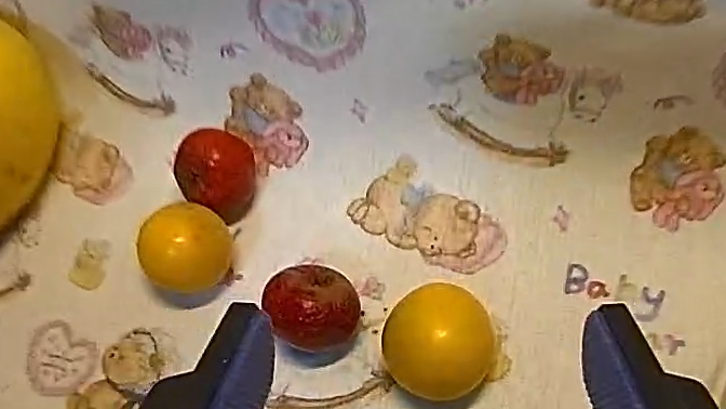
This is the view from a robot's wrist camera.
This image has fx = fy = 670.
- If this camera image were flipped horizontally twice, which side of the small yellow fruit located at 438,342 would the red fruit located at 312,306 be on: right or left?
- left
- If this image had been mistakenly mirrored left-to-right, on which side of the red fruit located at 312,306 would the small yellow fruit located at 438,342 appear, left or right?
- left
